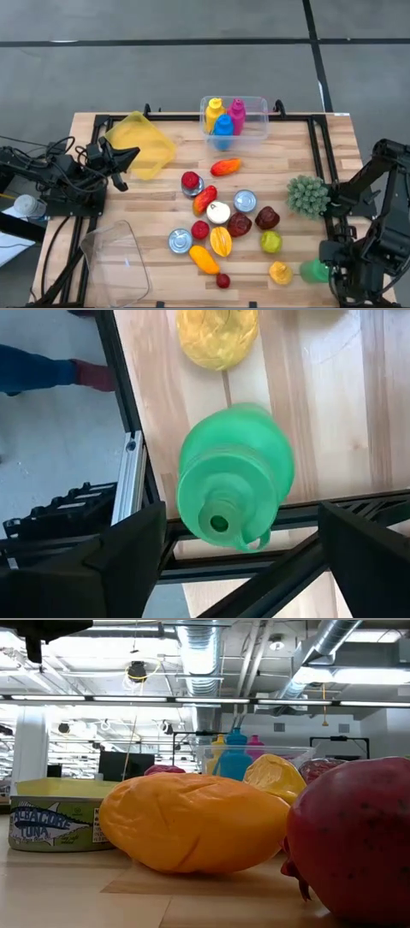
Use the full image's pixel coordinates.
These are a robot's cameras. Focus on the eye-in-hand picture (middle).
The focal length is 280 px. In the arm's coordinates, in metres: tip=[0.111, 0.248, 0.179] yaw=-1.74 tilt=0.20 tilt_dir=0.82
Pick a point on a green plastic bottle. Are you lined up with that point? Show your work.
Green plastic bottle: at (236, 477)
Going straight down, the gripper lands at: (243, 513)
Gap right in the picture ≈ -0.005 m
Gap up in the picture ≈ 0.010 m
Picture right, in the arm's axes = (cos(yaw), sin(yaw)) = (cos(-1.74), sin(-1.74)) = (-0.168, -0.986)
Picture up, in the arm's axes = (-sin(yaw), cos(yaw)) = (0.986, -0.168)
Move = gap right × picture right + gap up × picture up = -0.005 × (-0.168, -0.986) + 0.010 × (0.986, -0.168) = (0.011, 0.003) m
New position = tip + move = (0.111, 0.248) + (0.011, 0.003) = (0.122, 0.251) m
Distance to move = √(0.011² + 0.003²) = 0.011 m
Lined up (within 0.02 m)? 0.011 < 0.02, so yes
